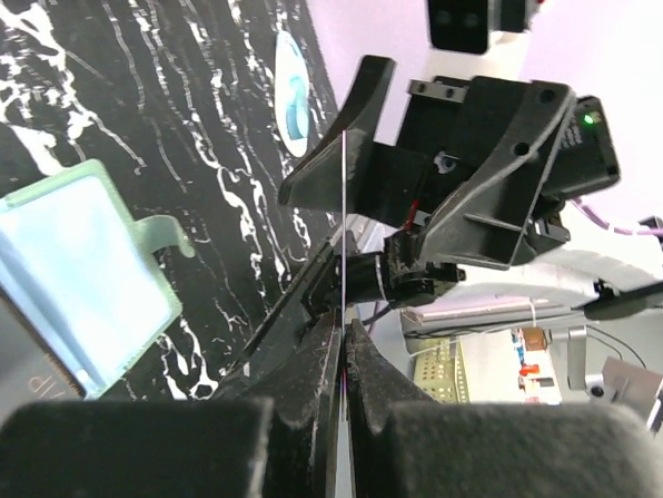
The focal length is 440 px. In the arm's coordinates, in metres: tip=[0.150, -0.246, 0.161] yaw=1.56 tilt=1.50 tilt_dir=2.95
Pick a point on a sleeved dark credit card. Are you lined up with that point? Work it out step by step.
Sleeved dark credit card: at (33, 376)
Where the gripper would land if it went straight down: (49, 364)
Gap right in the picture ~ -0.005 m
Gap up in the picture ~ -0.006 m
Picture right, in the arm's axes = (cos(yaw), sin(yaw)) = (cos(1.56), sin(1.56)) = (0.011, 1.000)
Picture up, in the arm's axes = (-sin(yaw), cos(yaw)) = (-1.000, 0.011)
Move = gap right * picture right + gap up * picture up = -0.005 * (0.011, 1.000) + (-0.006) * (-1.000, 0.011) = (0.006, -0.005) m
Target = tip + move = (0.150, -0.246) + (0.006, -0.005) = (0.156, -0.251) m
Distance to move = sqrt(0.006**2 + (-0.005)**2) = 0.008 m
Lined up (within 0.02 m)? 0.008 < 0.02, so yes
